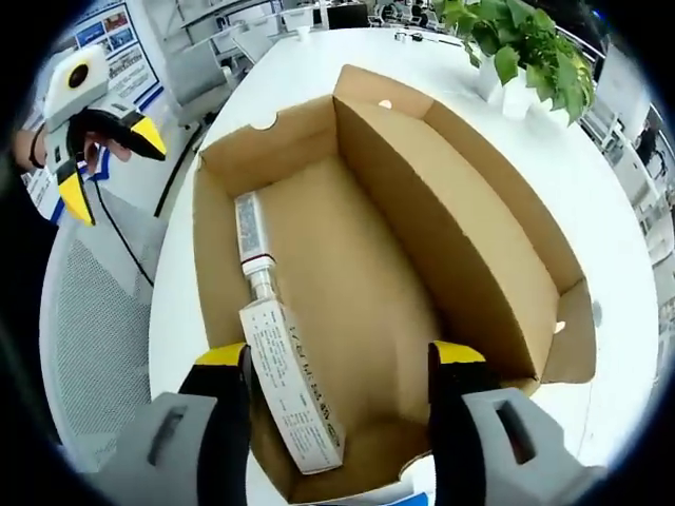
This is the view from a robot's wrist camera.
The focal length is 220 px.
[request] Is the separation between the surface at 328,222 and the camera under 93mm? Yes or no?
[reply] no
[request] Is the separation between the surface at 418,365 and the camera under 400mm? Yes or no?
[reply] yes
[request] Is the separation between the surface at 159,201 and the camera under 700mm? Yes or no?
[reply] no
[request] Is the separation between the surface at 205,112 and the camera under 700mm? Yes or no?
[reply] no
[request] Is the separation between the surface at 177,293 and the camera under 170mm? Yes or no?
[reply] no
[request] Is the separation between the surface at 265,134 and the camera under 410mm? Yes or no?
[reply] yes
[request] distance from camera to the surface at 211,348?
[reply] 94mm
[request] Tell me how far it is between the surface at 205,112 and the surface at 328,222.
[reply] 1899mm
